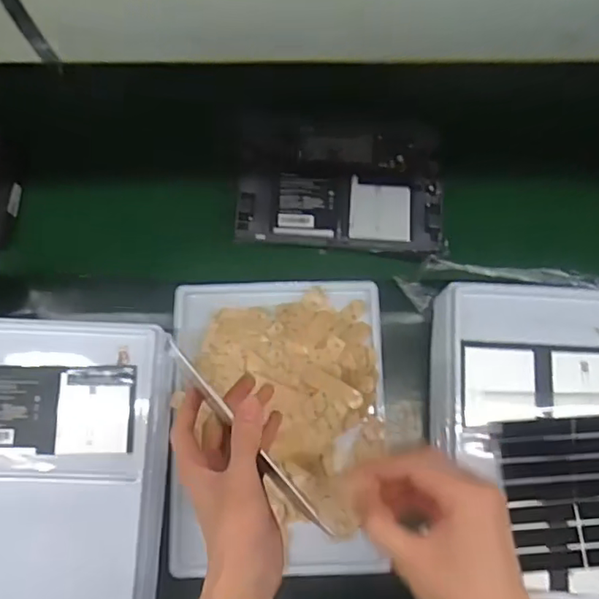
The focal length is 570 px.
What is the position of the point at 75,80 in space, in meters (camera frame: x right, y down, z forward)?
(-0.282, -0.276, 0.722)

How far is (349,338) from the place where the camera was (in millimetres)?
678

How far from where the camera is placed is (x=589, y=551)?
1.892ft

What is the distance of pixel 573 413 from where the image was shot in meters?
0.597

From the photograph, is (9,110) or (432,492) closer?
(432,492)

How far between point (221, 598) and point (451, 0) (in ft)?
1.234

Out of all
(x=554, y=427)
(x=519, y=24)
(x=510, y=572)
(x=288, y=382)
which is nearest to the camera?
(x=519, y=24)

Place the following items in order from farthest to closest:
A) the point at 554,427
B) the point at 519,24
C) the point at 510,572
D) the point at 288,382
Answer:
the point at 288,382 → the point at 554,427 → the point at 510,572 → the point at 519,24

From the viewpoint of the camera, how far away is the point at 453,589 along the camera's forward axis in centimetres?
34.5

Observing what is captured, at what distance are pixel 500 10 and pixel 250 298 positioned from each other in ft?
1.491

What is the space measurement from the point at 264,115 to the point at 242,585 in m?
0.570

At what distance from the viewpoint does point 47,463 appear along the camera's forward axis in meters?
0.579

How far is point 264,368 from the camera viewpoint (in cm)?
66.6

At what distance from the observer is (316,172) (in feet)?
2.400

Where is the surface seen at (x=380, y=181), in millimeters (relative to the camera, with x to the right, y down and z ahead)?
(103, -151, 731)

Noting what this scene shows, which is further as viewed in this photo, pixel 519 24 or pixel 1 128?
pixel 1 128

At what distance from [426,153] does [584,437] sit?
389mm

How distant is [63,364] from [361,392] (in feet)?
1.071

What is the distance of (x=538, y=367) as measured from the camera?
2.051 ft

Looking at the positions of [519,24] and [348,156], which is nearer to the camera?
[519,24]

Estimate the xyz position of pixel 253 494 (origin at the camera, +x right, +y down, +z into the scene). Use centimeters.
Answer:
(-3.0, 12.8, 37.4)

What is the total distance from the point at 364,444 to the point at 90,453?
296mm

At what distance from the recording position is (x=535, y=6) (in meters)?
0.288
